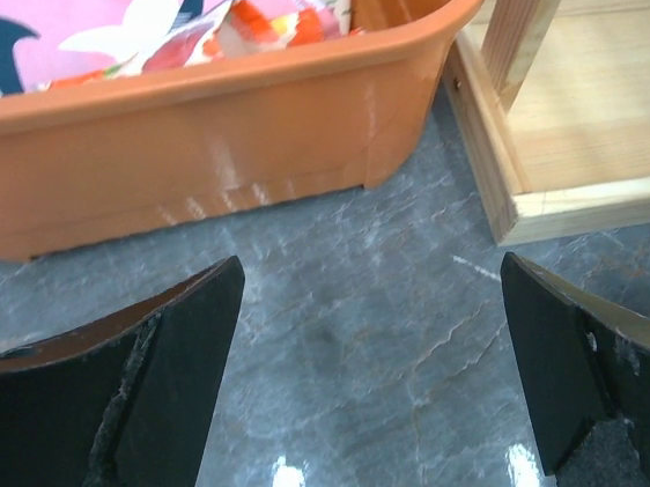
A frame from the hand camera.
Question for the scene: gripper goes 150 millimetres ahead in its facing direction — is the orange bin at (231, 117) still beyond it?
no
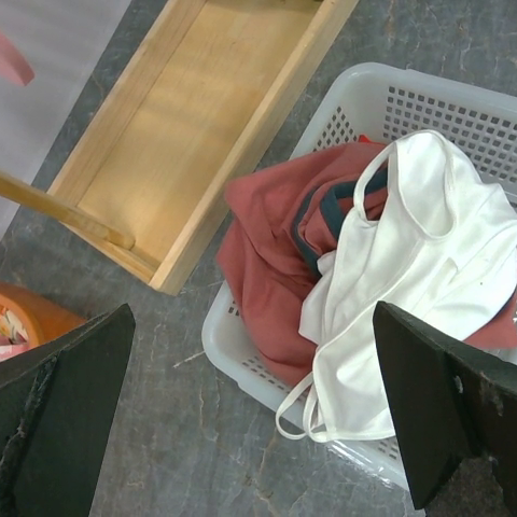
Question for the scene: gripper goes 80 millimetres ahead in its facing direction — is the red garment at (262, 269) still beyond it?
yes
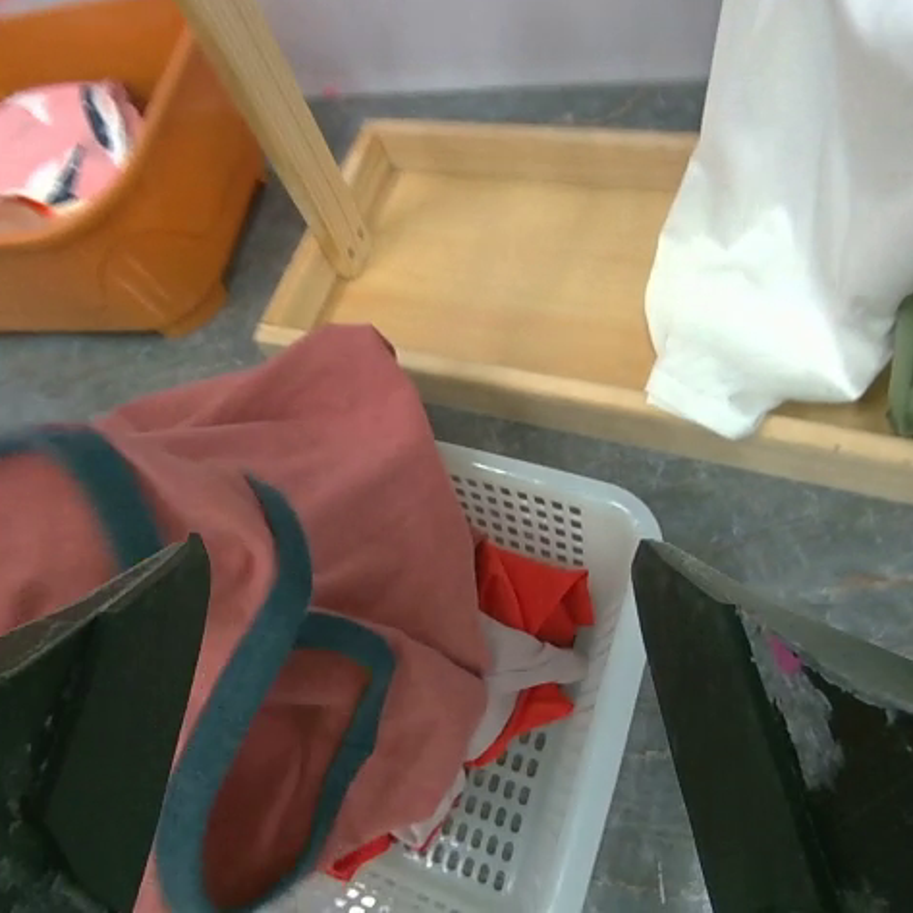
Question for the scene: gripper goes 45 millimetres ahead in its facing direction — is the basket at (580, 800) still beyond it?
no
